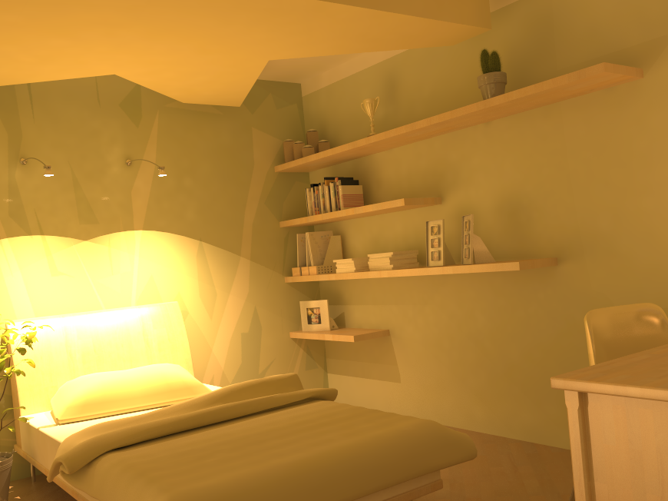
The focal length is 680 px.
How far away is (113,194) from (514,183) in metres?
2.40

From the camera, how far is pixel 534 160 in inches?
138

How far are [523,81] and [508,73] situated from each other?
11 centimetres

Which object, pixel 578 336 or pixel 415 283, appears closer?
pixel 578 336

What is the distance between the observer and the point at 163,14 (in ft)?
9.41

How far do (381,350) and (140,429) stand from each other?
223cm

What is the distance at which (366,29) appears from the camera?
3.30m

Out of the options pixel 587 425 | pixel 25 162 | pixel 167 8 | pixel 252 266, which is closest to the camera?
pixel 587 425

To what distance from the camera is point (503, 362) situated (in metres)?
3.74

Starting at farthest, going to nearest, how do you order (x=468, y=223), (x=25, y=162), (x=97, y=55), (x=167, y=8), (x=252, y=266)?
(x=252, y=266)
(x=25, y=162)
(x=468, y=223)
(x=97, y=55)
(x=167, y=8)

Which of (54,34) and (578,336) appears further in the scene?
(578,336)

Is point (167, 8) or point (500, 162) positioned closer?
point (167, 8)

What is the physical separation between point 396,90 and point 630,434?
3.07 meters

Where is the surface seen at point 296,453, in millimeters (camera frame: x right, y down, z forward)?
(-126, 686, 2285)

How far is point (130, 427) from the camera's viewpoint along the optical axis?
2619mm

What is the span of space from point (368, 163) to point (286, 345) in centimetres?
143

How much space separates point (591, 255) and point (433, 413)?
4.90 feet

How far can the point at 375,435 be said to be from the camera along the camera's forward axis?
2.42 m

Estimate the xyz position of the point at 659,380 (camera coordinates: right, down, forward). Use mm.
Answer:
(746, 298, 1558)

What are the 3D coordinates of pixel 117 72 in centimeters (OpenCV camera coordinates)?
(-114, -94, 361)

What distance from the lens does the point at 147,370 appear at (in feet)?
12.1

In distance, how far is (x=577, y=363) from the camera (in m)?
3.36

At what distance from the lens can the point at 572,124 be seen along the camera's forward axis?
130 inches
